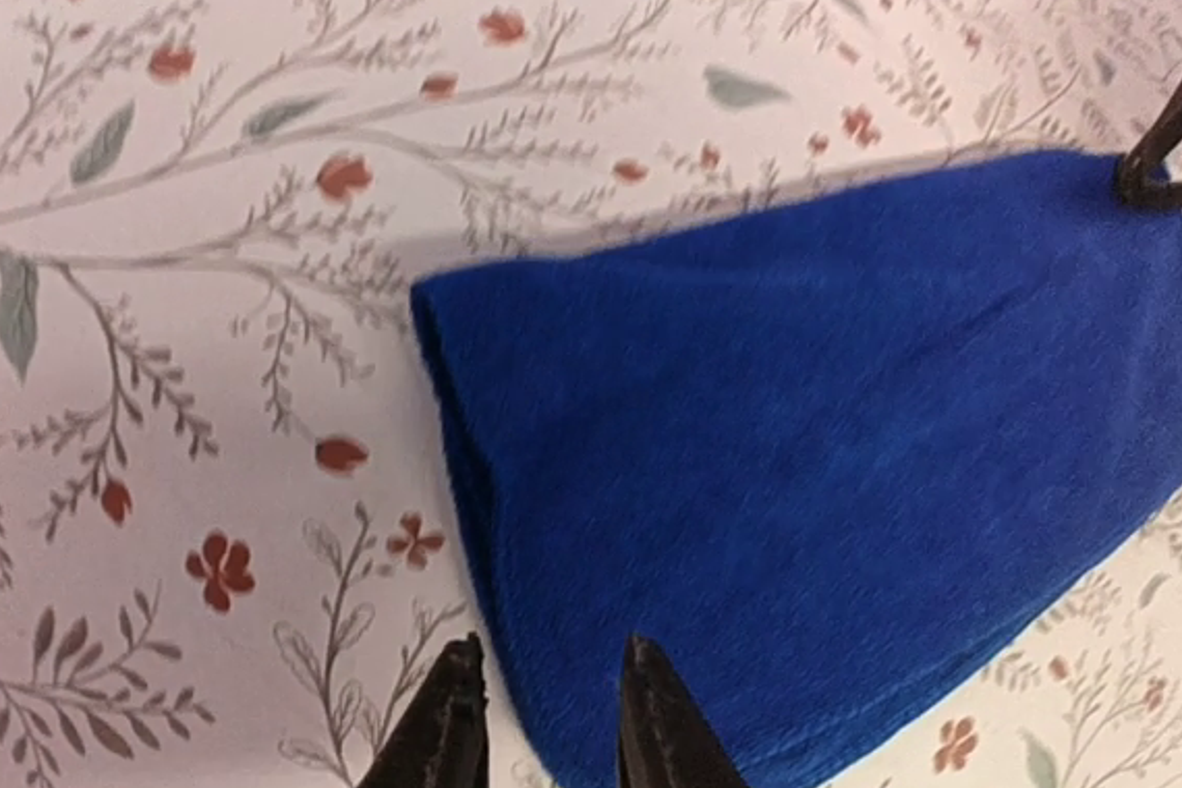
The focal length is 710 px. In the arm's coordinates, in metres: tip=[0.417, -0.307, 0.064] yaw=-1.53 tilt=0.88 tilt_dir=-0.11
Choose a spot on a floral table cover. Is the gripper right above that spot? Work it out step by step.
Floral table cover: at (233, 77)
Going straight down, the gripper lands at: (510, 648)
Gap right in the image: about -0.088 m
Gap up in the image: about 0.151 m
Image right, in the arm's axes = (cos(yaw), sin(yaw)) = (cos(-1.53), sin(-1.53)) = (0.041, -0.999)
Image up, in the arm's axes = (-sin(yaw), cos(yaw)) = (0.999, 0.041)
Move = gap right * image right + gap up * image up = -0.088 * (0.041, -0.999) + 0.151 * (0.999, 0.041) = (0.147, 0.094) m
Target = tip + move = (0.417, -0.307) + (0.147, 0.094) = (0.564, -0.213) m
Distance to move = sqrt(0.147^2 + 0.094^2) = 0.174 m
Lined up (within 0.02 m)? 0.174 >= 0.02, so no
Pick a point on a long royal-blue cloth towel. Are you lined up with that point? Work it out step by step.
Long royal-blue cloth towel: at (813, 444)
Going straight down, the gripper lands at: (510, 648)
Gap right in the image: about 0.076 m
Gap up in the image: about 0.048 m
Image right, in the arm's axes = (cos(yaw), sin(yaw)) = (cos(-1.53), sin(-1.53)) = (0.041, -0.999)
Image up, in the arm's axes = (-sin(yaw), cos(yaw)) = (0.999, 0.041)
Move = gap right * image right + gap up * image up = 0.076 * (0.041, -0.999) + 0.048 * (0.999, 0.041) = (0.051, -0.074) m
Target = tip + move = (0.417, -0.307) + (0.051, -0.074) = (0.468, -0.381) m
Distance to move = sqrt(0.051^2 + (-0.074)^2) = 0.090 m
Lined up (within 0.02 m)? 0.090 >= 0.02, so no
